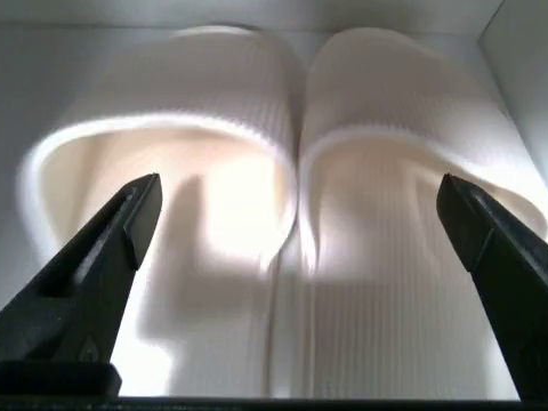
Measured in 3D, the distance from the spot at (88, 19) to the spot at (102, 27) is 0.4 inches.
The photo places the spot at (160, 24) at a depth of 9.9 inches.
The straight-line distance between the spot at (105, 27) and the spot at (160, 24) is 1.5 inches.
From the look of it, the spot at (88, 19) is 9.9 inches from the camera.
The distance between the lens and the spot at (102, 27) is 10.0 inches.
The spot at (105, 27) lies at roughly 10.0 inches from the camera.
